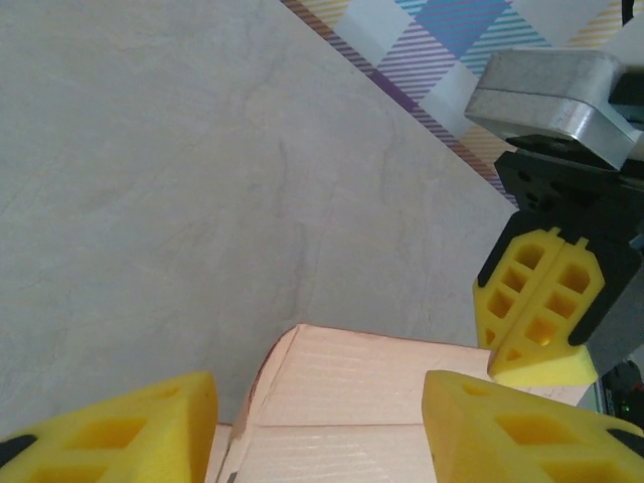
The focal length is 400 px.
The camera depth at the surface at (x=296, y=394) is 11.7 cm.
The camera is separated from the surface at (x=226, y=459) by 11.5 cm.
In the depth comparison of the surface at (x=148, y=430) and the surface at (x=232, y=309), the closer one is the surface at (x=148, y=430).
The camera is separated from the surface at (x=553, y=236) by 15.5 cm.
Relative to the camera, the surface at (x=301, y=310) sits at a depth of 30.2 cm.
The z-distance from the camera to the surface at (x=23, y=52) is 28.9 cm.
